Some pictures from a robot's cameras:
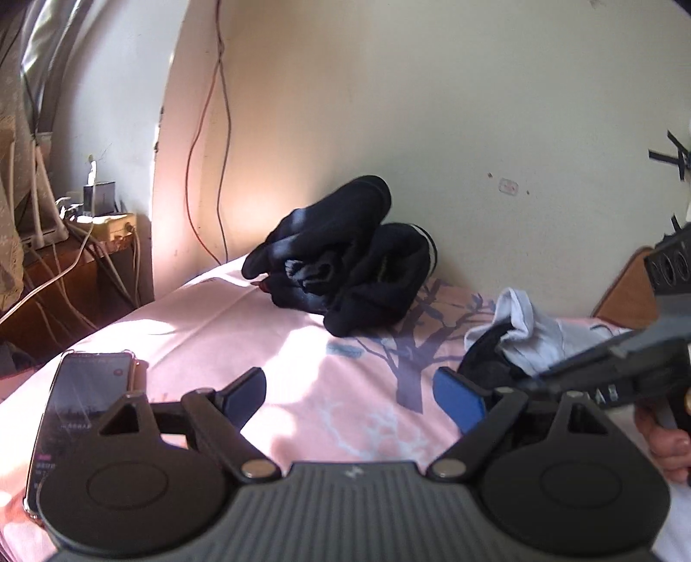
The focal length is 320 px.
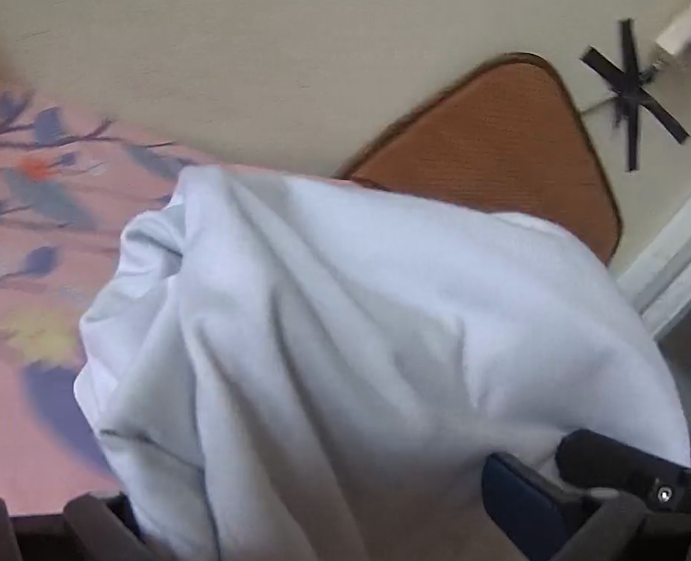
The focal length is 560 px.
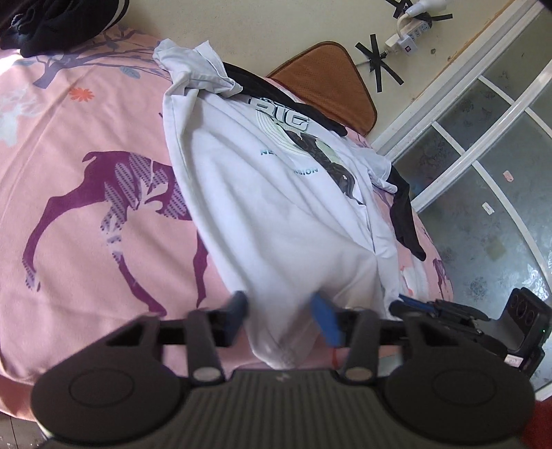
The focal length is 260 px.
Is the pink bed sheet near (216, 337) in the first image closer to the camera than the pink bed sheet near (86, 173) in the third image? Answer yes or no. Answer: no
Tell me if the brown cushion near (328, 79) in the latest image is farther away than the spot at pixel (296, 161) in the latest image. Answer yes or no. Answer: yes
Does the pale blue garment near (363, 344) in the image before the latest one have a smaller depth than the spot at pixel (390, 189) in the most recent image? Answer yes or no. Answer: yes
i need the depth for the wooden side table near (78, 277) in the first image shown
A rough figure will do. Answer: 36 centimeters
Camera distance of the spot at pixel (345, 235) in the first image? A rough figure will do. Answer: 35 centimeters
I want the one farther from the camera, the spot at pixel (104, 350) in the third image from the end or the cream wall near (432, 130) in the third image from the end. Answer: the cream wall near (432, 130) in the third image from the end
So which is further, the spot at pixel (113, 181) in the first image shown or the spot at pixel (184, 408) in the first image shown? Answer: the spot at pixel (113, 181) in the first image shown
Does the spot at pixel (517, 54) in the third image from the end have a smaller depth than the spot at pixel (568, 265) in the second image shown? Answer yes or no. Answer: no
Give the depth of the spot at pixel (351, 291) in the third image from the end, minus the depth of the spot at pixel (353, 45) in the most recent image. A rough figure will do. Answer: -18 centimeters
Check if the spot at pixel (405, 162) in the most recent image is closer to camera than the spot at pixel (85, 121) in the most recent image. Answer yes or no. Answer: no
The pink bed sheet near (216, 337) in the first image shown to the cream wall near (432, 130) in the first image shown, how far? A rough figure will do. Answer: 46 centimeters
